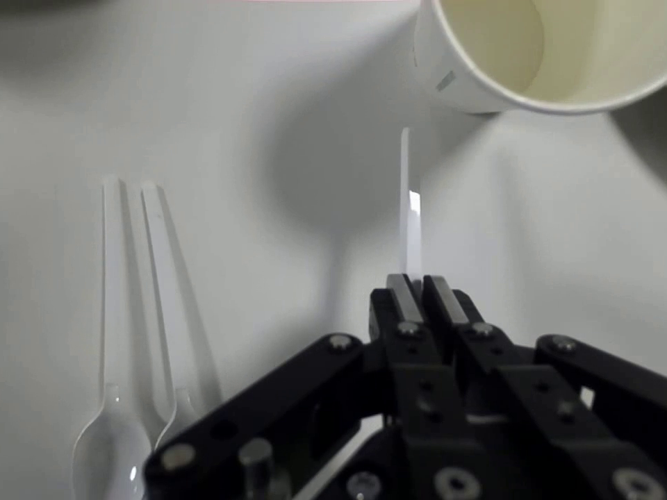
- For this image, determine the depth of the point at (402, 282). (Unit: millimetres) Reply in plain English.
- It's about 162 mm away.
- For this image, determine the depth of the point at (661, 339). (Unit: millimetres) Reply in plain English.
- It's about 241 mm away.
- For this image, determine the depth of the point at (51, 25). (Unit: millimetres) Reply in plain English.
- It's about 223 mm away.
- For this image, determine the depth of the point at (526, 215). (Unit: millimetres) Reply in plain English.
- It's about 231 mm away.
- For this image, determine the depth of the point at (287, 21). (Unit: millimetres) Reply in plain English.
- It's about 221 mm away.
